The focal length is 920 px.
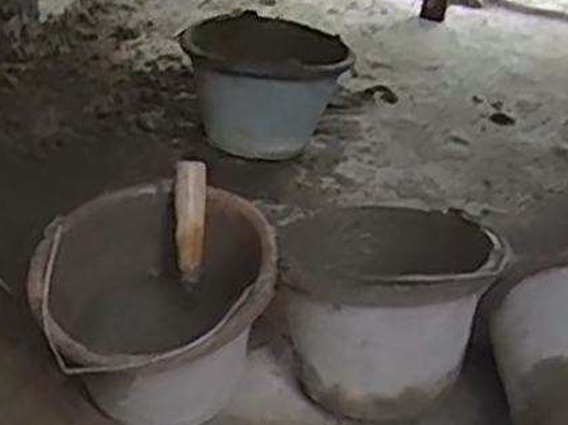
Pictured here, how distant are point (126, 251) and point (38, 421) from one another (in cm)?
18.8

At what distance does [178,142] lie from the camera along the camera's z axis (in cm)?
147.0

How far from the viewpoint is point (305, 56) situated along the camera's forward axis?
4.992ft

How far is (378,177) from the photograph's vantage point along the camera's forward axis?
1420 millimetres

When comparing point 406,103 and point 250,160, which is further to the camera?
point 406,103

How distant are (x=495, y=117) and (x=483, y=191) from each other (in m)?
0.300

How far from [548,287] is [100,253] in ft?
1.380

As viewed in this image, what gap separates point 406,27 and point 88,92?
0.922 metres

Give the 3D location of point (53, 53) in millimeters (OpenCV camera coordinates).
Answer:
(-448, -310, 1750)

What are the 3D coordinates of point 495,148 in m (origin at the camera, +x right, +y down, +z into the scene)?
(0.352, -0.108, 1.559)

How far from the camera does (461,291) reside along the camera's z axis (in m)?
0.810

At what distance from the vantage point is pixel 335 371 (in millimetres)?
890

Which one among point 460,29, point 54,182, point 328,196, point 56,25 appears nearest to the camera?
point 54,182

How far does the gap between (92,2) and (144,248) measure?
122.3cm

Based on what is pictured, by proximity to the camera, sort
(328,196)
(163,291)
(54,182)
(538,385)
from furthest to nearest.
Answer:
(328,196), (54,182), (163,291), (538,385)

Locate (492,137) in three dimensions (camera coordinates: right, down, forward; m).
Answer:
(0.356, -0.129, 1.597)

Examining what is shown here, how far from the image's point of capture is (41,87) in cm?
155.8

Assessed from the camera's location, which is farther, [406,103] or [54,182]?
[406,103]

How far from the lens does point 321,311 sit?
33.48 inches

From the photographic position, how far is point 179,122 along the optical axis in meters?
1.496

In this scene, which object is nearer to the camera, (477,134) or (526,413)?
(526,413)

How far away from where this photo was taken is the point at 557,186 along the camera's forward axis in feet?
4.823

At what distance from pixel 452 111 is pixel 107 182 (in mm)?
714
